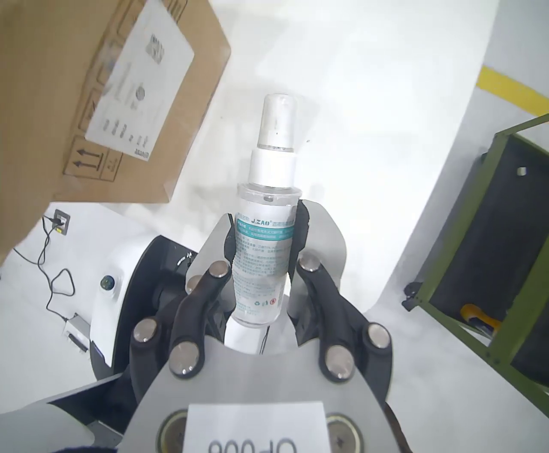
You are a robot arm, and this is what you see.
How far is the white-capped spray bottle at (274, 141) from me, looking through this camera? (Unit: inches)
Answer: 4.2 inches
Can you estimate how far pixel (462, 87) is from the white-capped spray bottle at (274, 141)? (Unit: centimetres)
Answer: 28.6 centimetres
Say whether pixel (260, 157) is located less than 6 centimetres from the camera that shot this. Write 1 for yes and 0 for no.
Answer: 0
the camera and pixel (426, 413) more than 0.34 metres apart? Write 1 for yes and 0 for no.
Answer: 1
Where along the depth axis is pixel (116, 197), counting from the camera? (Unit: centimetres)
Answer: 21.2 centimetres
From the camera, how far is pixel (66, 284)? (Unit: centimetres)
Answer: 108.9 centimetres
